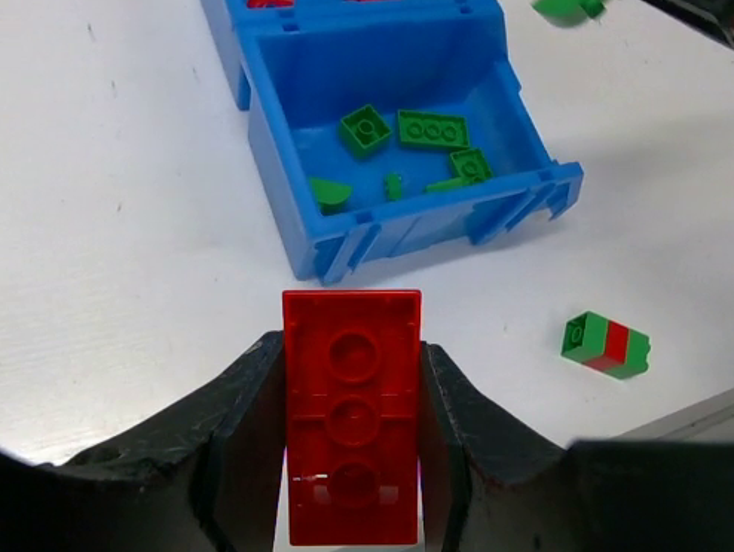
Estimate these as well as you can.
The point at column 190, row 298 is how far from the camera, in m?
I'd estimate 0.412 meters.
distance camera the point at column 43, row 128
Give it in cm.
I'd estimate 42.8 centimeters.
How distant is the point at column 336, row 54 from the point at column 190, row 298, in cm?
The distance is about 20.0 centimeters.
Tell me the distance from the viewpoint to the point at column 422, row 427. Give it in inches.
About 4.8 inches from the camera.
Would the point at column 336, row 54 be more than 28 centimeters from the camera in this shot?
yes
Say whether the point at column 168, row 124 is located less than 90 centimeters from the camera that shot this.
yes
